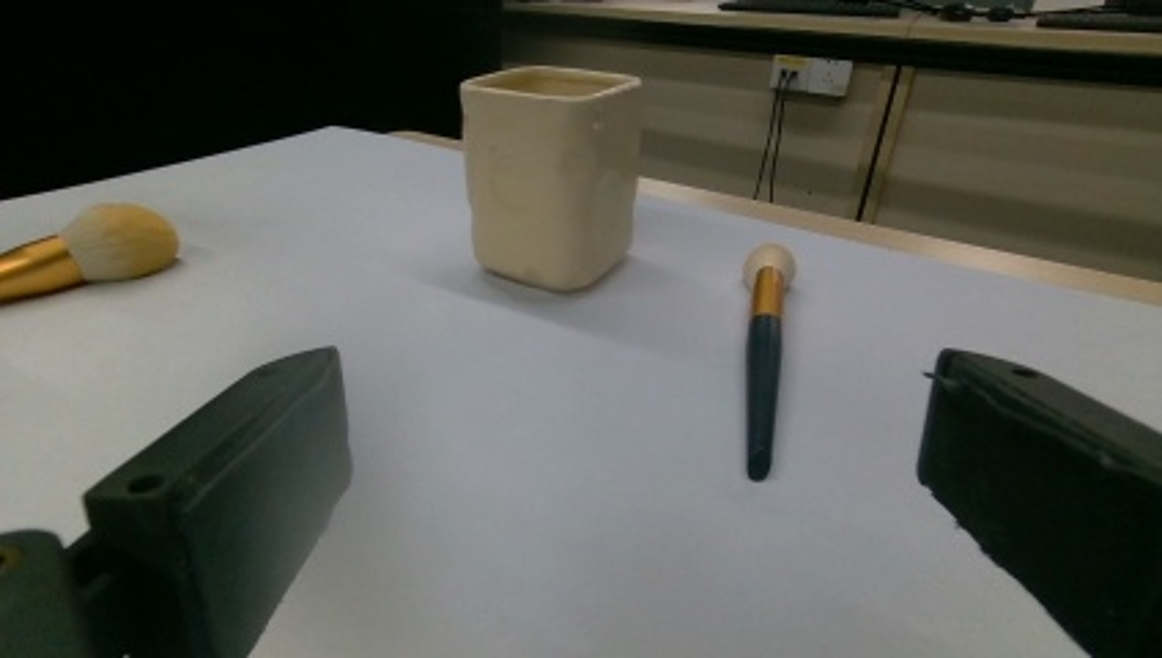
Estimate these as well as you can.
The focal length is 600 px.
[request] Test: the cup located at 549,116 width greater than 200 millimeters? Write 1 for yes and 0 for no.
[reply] 0
